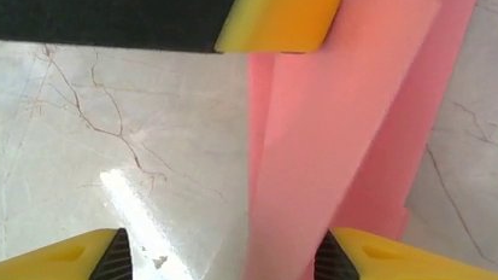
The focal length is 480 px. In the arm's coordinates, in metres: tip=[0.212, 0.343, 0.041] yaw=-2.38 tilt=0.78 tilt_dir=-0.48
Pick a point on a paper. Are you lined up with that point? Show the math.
Paper: pixel (378, 73)
Spot straight below the gripper: (248, 244)
Error right in the image ~ 0.032 m
Error up in the image ~ 0.035 m
Image right, in the arm's axes = (cos(yaw), sin(yaw)) = (cos(-2.38), sin(-2.38)) = (-0.724, -0.690)
Image up, in the arm's axes = (-sin(yaw), cos(yaw)) = (0.690, -0.724)
Move = error right * image right + error up * image up = 0.032 * (-0.724, -0.690) + 0.035 * (0.690, -0.724) = (0.001, -0.047) m
Target = tip + move = (0.212, 0.343) + (0.001, -0.047) = (0.213, 0.296) m
Distance to move = sqrt(0.001**2 + (-0.047)**2) = 0.047 m
Lined up (within 0.02 m)? 0.047 >= 0.02, so no
